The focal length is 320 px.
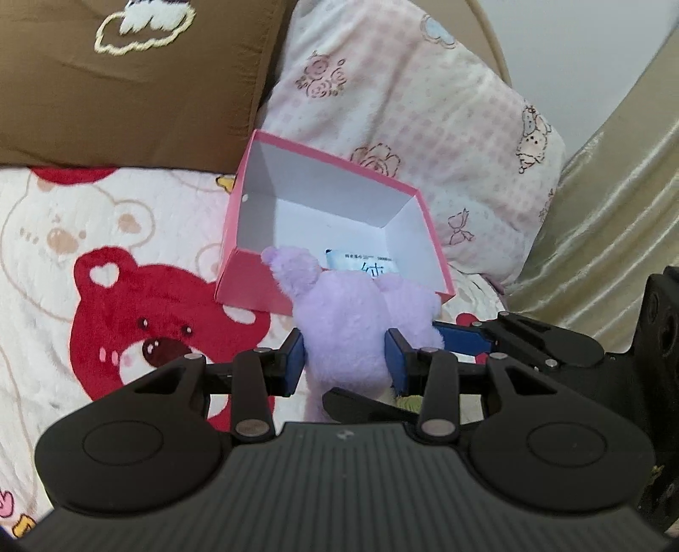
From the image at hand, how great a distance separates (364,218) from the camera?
54.4 cm

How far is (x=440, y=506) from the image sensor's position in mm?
39

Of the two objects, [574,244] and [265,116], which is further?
[574,244]

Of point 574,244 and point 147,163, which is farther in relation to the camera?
point 574,244

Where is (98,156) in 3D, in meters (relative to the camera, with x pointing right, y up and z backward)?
(-0.332, 0.145, -0.311)

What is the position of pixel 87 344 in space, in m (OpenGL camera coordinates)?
(-0.264, -0.082, -0.236)

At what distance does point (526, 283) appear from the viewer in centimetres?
95.9

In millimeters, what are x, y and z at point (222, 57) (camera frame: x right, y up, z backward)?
(-162, 275, -331)

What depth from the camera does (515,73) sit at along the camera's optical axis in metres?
0.610

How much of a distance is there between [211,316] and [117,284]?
12.0 centimetres

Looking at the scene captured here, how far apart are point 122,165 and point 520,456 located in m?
0.493

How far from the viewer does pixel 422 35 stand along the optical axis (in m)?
0.399

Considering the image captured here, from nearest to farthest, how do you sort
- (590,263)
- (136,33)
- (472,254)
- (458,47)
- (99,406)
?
(99,406)
(136,33)
(458,47)
(472,254)
(590,263)

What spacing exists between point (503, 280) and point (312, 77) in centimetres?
57.3

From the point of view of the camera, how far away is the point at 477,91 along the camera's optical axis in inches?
18.65

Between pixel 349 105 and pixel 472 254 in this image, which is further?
pixel 472 254

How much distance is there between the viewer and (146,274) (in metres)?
0.314

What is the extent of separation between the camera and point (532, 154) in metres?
0.578

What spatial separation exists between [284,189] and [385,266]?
20.0 cm

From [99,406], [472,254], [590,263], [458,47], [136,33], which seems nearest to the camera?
[99,406]

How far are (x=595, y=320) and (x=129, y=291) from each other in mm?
1067

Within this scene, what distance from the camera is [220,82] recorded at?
13.62 inches

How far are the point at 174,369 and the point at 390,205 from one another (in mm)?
478
